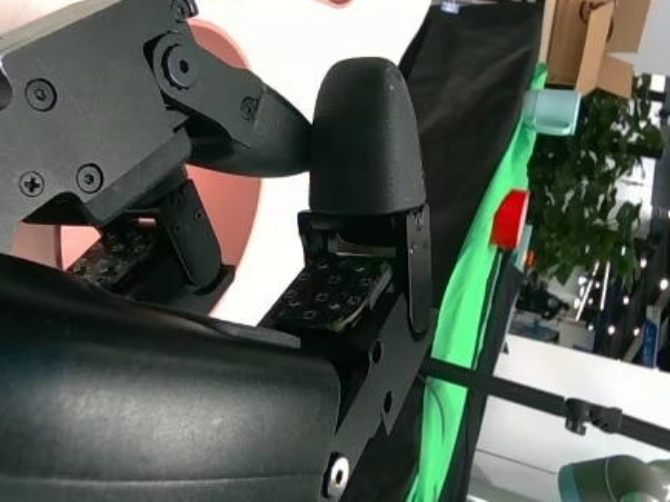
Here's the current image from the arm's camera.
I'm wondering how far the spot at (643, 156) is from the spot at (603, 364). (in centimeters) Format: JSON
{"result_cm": 240}
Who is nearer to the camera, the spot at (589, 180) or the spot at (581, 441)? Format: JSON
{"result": "spot at (581, 441)"}
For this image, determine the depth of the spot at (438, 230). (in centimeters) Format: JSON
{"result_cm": 93}
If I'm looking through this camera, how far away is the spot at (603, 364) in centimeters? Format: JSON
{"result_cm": 209}
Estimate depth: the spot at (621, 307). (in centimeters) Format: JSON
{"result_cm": 528}
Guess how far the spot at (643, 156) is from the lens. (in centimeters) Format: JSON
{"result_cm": 394}
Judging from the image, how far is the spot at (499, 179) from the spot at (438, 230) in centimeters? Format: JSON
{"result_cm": 14}
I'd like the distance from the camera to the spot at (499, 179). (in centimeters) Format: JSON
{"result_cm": 97}
